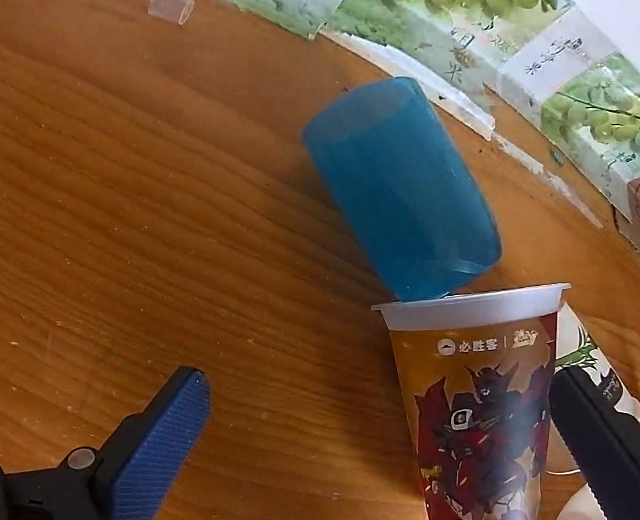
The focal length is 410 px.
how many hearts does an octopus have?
three
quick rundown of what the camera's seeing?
A blue translucent cup is lying on its side, touching the rim of a printed cup with a robot character on it. There's packaging with green fruit pictures along the top right, and another white item with a leafy print behind the printed cup. Two dark gripper fingers come in from the lower corners.
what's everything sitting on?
It's all on a brown wood-grain surface.
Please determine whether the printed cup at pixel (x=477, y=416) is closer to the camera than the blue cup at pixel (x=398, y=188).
Yes.
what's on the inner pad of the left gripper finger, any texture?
blue with a fine ridged texture
